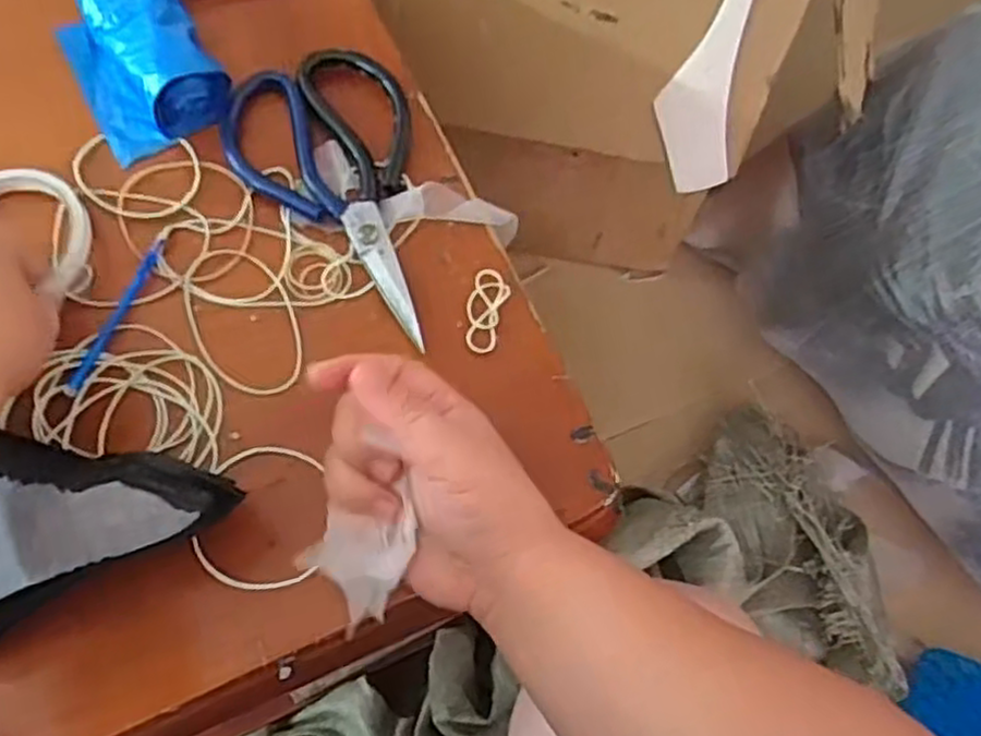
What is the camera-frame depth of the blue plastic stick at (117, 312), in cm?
42.3
